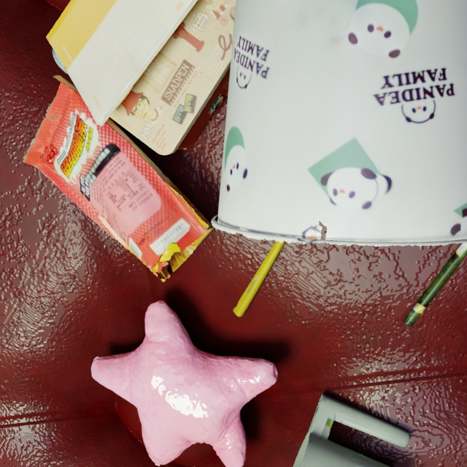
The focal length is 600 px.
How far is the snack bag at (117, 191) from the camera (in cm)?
60.7
